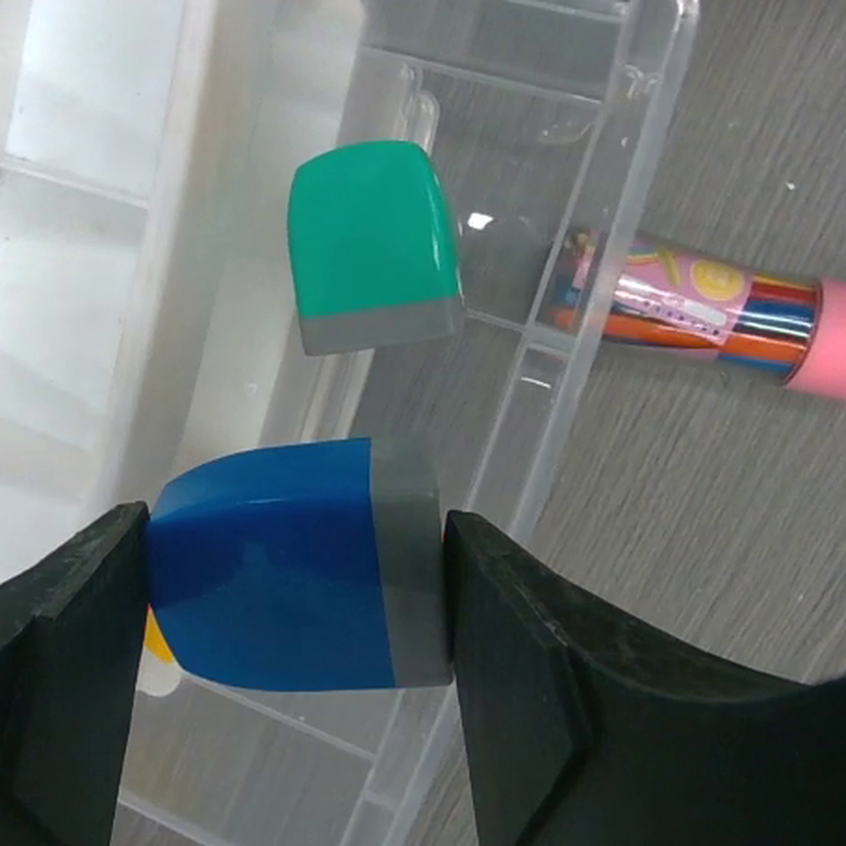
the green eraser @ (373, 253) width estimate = 43 mm.
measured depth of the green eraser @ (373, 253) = 205 mm.
